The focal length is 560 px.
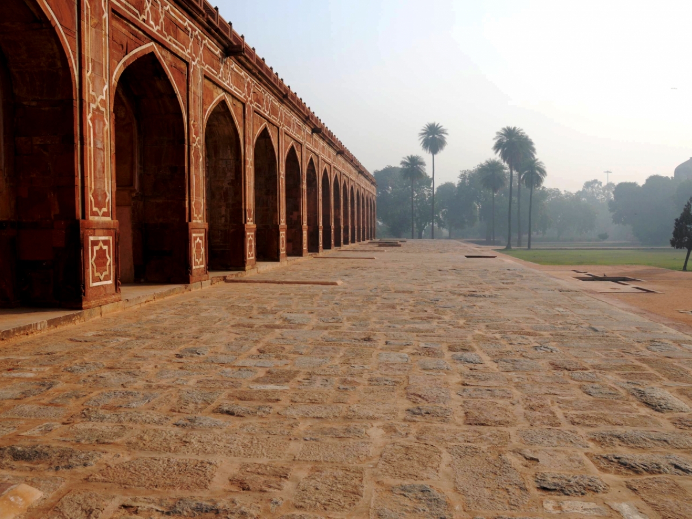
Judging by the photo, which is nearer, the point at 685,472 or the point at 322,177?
the point at 685,472

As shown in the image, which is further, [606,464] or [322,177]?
[322,177]

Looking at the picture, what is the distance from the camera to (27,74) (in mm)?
6562

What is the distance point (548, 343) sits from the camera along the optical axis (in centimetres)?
519

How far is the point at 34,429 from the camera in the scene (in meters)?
2.97

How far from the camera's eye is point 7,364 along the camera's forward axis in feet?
14.3

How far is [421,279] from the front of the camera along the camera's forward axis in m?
11.6

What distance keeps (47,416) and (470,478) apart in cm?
235

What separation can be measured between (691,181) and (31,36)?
72.3m

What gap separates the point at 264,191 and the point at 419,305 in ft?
29.9

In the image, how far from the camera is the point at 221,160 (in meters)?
12.6

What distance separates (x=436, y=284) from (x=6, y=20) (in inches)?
302

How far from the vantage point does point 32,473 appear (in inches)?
96.6

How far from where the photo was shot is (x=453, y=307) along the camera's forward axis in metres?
7.55

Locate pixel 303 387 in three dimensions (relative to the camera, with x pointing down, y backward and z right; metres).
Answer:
(0.86, -3.80, -0.29)

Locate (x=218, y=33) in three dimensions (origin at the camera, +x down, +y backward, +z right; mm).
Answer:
(-4442, -11060, -2506)

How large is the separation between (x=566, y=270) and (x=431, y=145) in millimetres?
58200

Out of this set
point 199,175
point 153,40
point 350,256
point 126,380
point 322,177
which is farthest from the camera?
point 322,177

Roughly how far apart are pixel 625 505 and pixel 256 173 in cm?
1459

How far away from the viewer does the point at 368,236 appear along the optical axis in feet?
154

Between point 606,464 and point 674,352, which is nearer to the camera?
point 606,464

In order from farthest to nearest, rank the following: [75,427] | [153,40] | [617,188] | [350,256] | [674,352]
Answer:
[617,188] > [350,256] > [153,40] > [674,352] > [75,427]

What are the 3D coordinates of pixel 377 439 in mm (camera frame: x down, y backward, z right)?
(915, -2871, 160)
